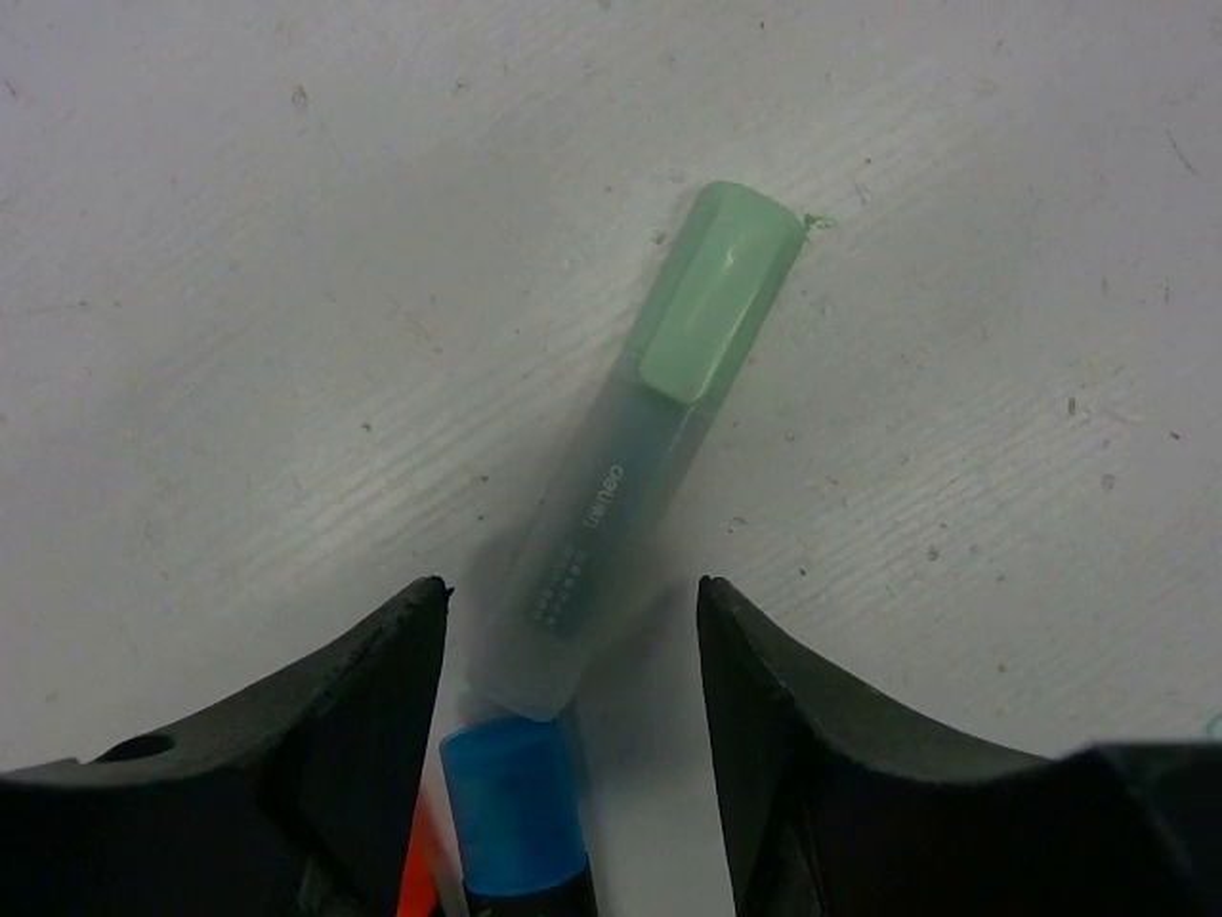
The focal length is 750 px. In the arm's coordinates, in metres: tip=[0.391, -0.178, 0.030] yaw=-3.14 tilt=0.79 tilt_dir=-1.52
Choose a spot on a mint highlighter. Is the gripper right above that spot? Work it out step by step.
Mint highlighter: pixel (583, 545)
Spot straight below the gripper: (587, 572)
Offset right in the picture ≈ -0.001 m
Offset up in the picture ≈ 0.006 m
Picture right, in the arm's axes = (cos(yaw), sin(yaw)) = (cos(-3.14), sin(-3.14)) = (-1.000, -0.002)
Picture up, in the arm's axes = (-sin(yaw), cos(yaw)) = (0.002, -1.000)
Move = offset right × picture right + offset up × picture up = -0.001 × (-1.000, -0.002) + 0.006 × (0.002, -1.000) = (0.001, -0.006) m
New position = tip + move = (0.391, -0.178) + (0.001, -0.006) = (0.392, -0.184) m
Length of the move = √(0.001² + (-0.006)²) = 0.006 m
Lined up (within 0.02 m)? 0.006 < 0.02, so yes
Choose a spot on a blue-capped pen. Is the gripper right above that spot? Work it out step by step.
Blue-capped pen: pixel (512, 803)
Spot straight below the gripper: (587, 572)
Offset right in the picture ≈ -0.014 m
Offset up in the picture ≈ -0.046 m
Picture right, in the arm's axes = (cos(yaw), sin(yaw)) = (cos(-3.14), sin(-3.14)) = (-1.000, -0.002)
Picture up, in the arm's axes = (-sin(yaw), cos(yaw)) = (0.002, -1.000)
Move = offset right × picture right + offset up × picture up = -0.014 × (-1.000, -0.002) + (-0.046) × (0.002, -1.000) = (0.014, 0.046) m
New position = tip + move = (0.391, -0.178) + (0.014, 0.046) = (0.405, -0.132) m
Length of the move = √(0.014² + 0.046²) = 0.048 m
Lined up (within 0.02 m)? 0.048 ≥ 0.02, so no
